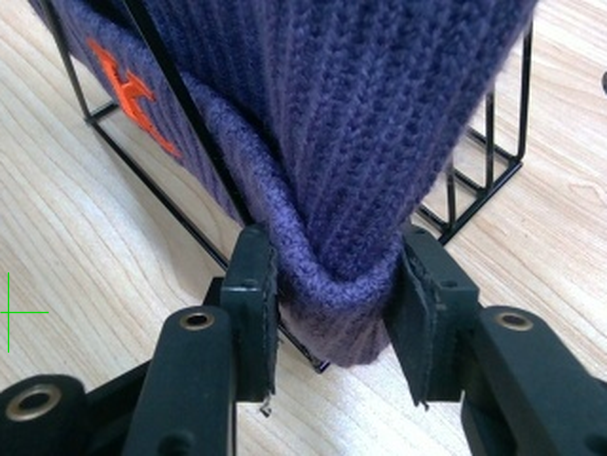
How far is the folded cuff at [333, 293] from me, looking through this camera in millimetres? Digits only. 87
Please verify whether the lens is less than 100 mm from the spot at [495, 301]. no
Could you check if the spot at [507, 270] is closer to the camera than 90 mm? no
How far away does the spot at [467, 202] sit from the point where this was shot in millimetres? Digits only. 218
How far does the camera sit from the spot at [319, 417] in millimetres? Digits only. 169
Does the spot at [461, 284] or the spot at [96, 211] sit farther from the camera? spot at [96, 211]
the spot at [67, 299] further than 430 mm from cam no
